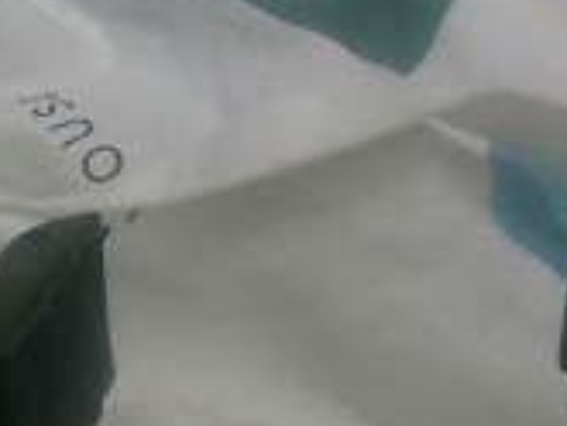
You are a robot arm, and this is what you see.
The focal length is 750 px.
Q1. Give me the depth of the spot at pixel (101, 118).
A1. It's about 180 millimetres away.

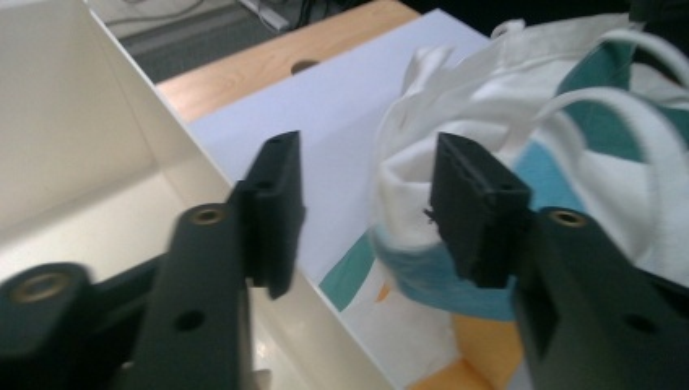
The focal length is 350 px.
Q2. Give me the depth of the spot at pixel (134, 158).
A2. It's about 299 millimetres away.

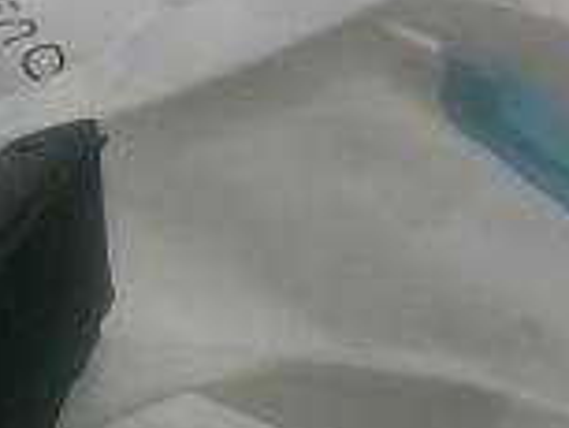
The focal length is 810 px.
Q3. Give me the depth of the spot at pixel (511, 418).
A3. It's about 150 millimetres away.

